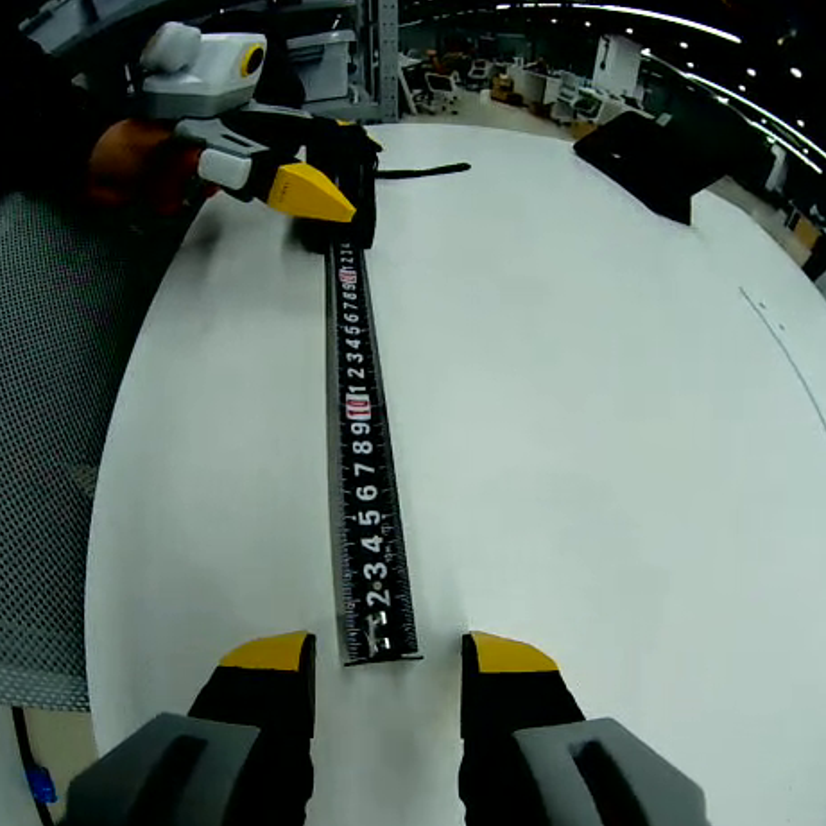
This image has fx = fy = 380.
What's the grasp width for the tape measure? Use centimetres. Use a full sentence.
To fit around the tape measure, the fingers should spread 2.2 centimeters.
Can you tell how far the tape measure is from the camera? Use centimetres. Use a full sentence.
The distance between the camera and the tape measure comes out to 10.8 centimeters.
